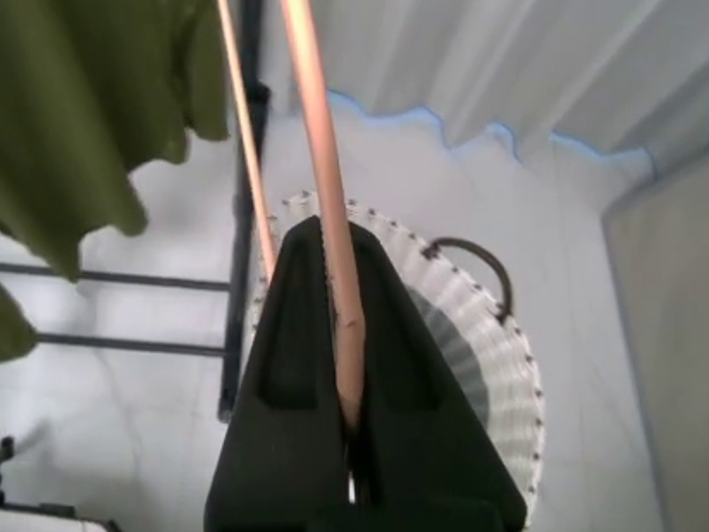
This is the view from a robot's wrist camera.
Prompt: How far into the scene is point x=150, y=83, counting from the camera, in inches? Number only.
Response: 25.5

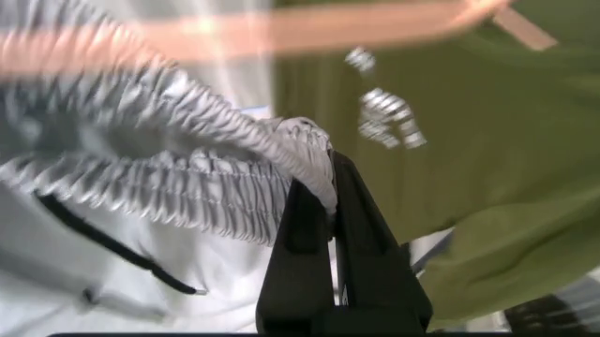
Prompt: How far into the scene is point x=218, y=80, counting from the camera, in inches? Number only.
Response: 48.4

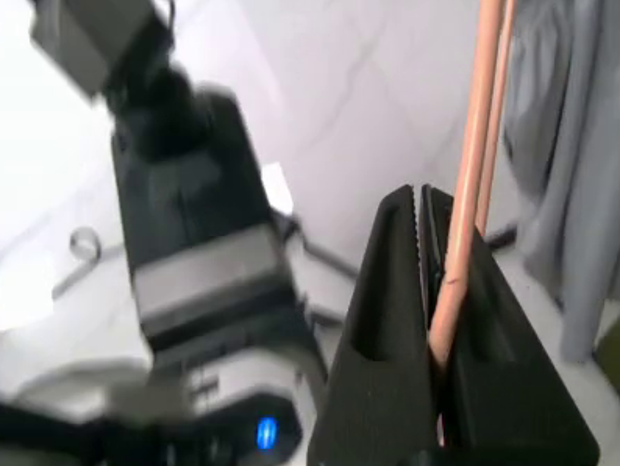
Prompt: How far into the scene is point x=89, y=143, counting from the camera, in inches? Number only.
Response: 64.9

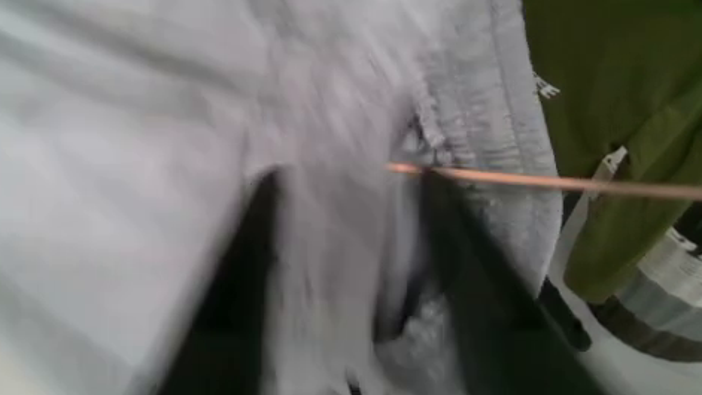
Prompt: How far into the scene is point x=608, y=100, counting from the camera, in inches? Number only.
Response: 19.8

